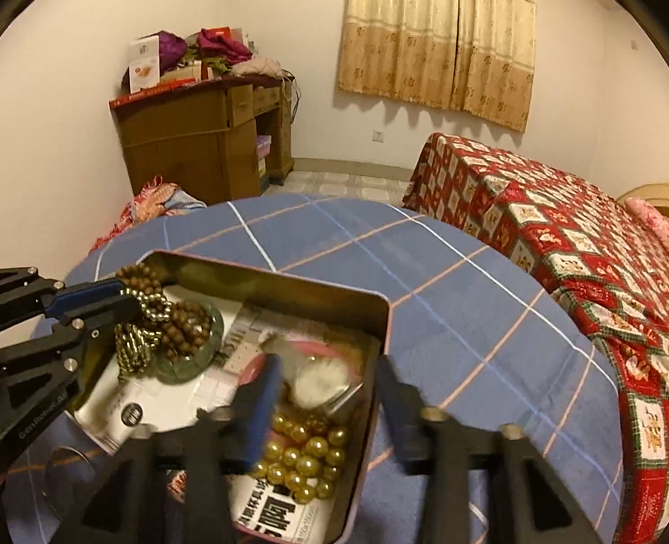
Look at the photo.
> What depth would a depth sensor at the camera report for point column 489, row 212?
Approx. 0.60 metres.
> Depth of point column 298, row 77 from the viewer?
Approx. 1.68 metres.
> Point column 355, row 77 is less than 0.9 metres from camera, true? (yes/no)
No.
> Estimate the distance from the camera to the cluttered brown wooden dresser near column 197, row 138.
Approx. 0.92 metres.
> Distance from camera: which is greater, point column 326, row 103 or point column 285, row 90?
Point column 326, row 103.
